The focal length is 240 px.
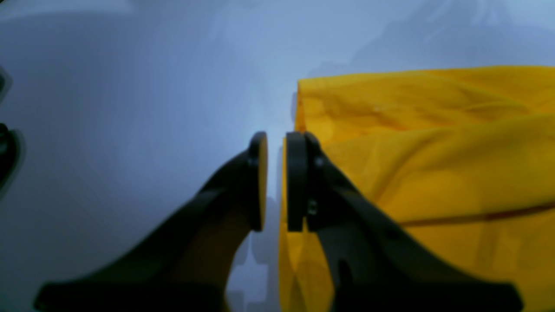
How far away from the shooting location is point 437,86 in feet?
0.56

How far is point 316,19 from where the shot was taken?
222 mm

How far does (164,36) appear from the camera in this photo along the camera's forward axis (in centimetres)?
26.1

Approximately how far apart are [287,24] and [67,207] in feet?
0.92

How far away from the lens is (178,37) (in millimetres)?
255

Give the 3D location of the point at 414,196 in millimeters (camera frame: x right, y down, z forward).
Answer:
(84, 25, 150)

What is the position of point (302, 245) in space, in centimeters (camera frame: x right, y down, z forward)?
(1.4, 6.0, 16.3)

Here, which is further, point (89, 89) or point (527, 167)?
point (89, 89)

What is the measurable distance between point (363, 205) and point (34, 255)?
31.4 cm

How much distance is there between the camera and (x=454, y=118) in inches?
6.65

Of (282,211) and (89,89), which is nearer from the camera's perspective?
(282,211)

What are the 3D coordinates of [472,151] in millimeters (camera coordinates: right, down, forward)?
(125, -4, 153)

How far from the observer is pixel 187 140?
21.8cm

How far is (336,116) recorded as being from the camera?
0.17 m

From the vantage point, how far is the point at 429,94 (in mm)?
172

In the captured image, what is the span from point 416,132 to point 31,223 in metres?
0.36

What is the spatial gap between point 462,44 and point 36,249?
0.42 metres

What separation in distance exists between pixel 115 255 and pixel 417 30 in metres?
0.32

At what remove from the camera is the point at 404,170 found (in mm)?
154

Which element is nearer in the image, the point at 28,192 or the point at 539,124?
the point at 539,124

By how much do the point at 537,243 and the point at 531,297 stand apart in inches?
1.28
